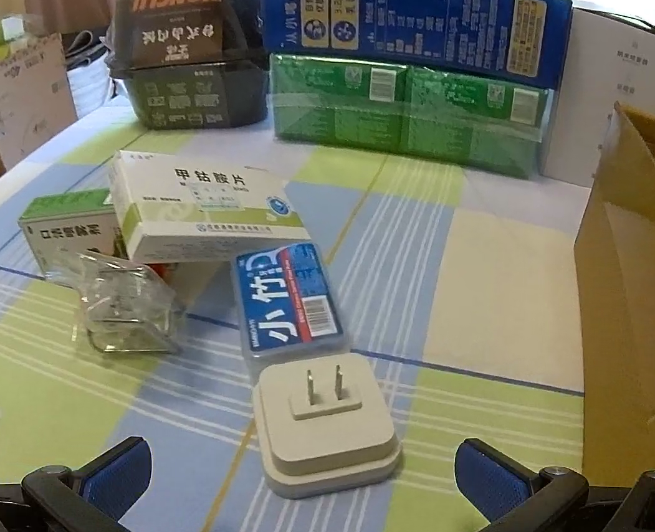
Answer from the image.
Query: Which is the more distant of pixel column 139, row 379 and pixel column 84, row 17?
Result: Pixel column 84, row 17
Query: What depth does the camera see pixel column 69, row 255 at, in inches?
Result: Around 11.7 inches
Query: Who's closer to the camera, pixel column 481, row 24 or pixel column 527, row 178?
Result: Pixel column 481, row 24
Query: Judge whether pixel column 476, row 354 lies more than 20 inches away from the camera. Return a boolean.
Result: False
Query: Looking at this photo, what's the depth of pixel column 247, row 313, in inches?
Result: Around 9.4 inches
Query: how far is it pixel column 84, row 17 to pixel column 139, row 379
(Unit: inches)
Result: Around 67.6 inches
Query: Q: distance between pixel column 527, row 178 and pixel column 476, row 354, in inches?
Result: Around 9.5 inches
